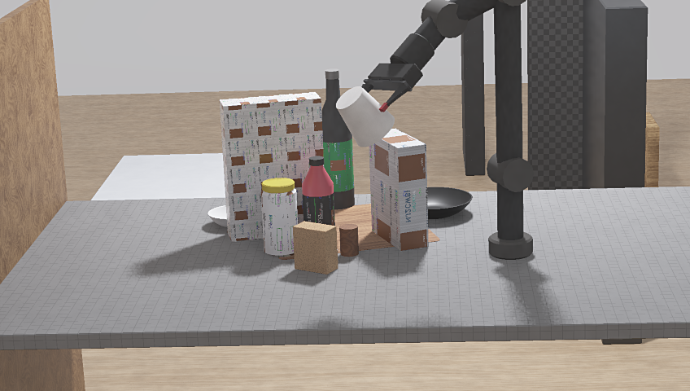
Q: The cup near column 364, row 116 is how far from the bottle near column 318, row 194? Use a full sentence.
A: distance from the bottle near column 318, row 194 to the cup near column 364, row 116 is roughly 1 foot
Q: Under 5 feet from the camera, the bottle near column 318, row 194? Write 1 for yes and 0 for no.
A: 0
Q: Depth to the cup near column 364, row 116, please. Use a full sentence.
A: Measured from the camera, the cup near column 364, row 116 is 9 feet away.
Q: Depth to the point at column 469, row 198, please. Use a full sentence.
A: The point at column 469, row 198 sits 11 feet from the camera.
